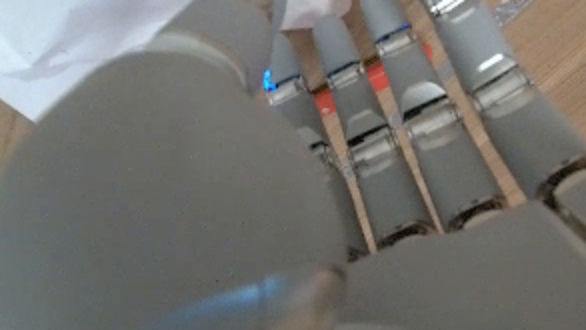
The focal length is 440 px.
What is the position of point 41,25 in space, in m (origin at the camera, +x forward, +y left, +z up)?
(0.192, 0.098, 0.052)

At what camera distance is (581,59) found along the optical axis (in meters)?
0.293

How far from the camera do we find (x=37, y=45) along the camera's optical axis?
7.76 inches

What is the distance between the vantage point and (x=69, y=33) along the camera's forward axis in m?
0.197

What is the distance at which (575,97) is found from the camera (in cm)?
32.6

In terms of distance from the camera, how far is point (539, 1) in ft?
0.796

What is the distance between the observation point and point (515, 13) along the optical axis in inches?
9.68

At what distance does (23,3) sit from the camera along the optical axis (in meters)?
0.185

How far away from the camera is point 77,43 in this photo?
0.201 metres

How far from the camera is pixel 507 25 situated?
0.251m
